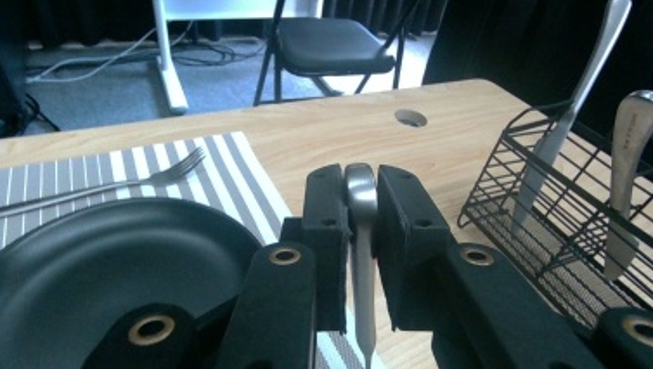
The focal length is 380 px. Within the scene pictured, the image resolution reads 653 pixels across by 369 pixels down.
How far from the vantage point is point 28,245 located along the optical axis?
0.904 ft

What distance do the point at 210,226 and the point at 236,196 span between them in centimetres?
6.7

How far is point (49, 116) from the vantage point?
1.45 metres

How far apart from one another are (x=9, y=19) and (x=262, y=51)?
1111 millimetres

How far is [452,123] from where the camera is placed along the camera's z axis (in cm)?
56.8

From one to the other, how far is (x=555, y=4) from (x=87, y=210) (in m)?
1.61

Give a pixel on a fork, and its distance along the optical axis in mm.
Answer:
(94, 191), 363 mm

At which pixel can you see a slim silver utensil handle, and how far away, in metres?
(361,229), 0.095 metres

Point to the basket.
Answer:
[555,229]

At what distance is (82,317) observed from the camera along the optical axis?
0.872ft

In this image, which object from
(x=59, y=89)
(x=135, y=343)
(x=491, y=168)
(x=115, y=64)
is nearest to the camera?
(x=135, y=343)

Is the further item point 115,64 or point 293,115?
point 115,64

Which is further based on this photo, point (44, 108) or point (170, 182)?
point (44, 108)

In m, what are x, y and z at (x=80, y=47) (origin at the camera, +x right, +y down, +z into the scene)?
(-1.258, -0.700, 1.902)

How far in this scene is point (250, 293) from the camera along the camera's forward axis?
2.41 inches

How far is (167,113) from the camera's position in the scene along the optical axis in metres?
1.57

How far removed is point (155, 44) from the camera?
2.01 meters

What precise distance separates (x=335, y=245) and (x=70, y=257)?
297 mm

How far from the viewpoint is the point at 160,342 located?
53 mm

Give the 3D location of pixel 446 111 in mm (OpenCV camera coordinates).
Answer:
(188, -115, 594)
